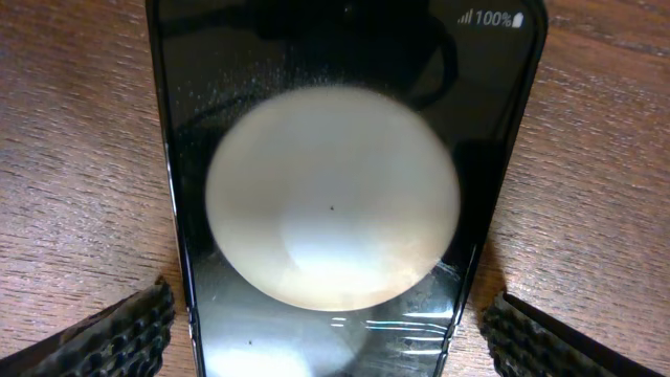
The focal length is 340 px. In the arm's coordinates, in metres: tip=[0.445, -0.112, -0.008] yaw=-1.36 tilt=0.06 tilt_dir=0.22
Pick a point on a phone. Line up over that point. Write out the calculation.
Phone: pixel (443, 53)
Going straight down, the gripper lands at: (332, 309)
Offset right in the picture ≈ 0.021 m
Offset up in the picture ≈ 0.067 m
Picture right, in the arm's axes = (cos(yaw), sin(yaw)) = (cos(-1.36), sin(-1.36)) = (0.209, -0.978)
Picture up, in the arm's axes = (-sin(yaw), cos(yaw)) = (0.978, 0.209)
Move = offset right × picture right + offset up × picture up = 0.021 × (0.209, -0.978) + 0.067 × (0.978, 0.209) = (0.070, -0.007) m
New position = tip + move = (0.445, -0.112) + (0.070, -0.007) = (0.515, -0.119) m
Length of the move = √(0.070² + (-0.007)²) = 0.070 m
Already lined up (within 0.02 m)? 0.070 ≥ 0.02, so no
